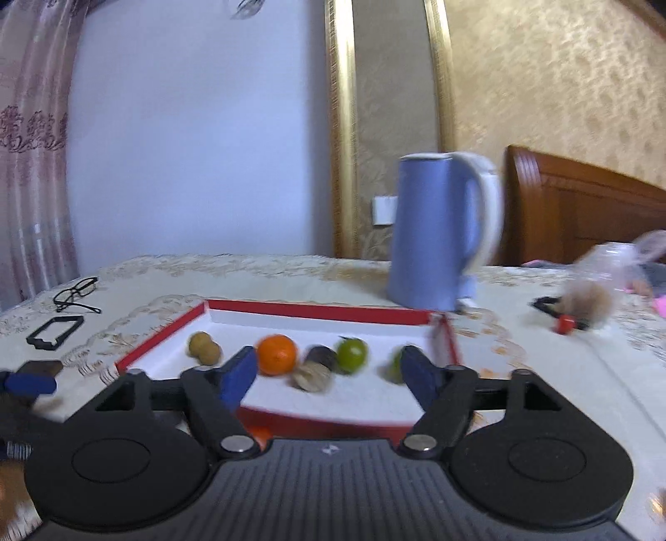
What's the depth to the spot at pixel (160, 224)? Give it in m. roughly 1.084 m
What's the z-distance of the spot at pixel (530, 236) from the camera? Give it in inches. roughly 35.4 in
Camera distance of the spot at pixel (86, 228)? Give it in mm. roughly 1088 mm
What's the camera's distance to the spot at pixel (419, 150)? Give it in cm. roughly 91.7 cm
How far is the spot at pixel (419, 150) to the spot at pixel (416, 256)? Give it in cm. roughly 63.1 cm
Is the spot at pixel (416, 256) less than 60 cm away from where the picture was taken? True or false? true
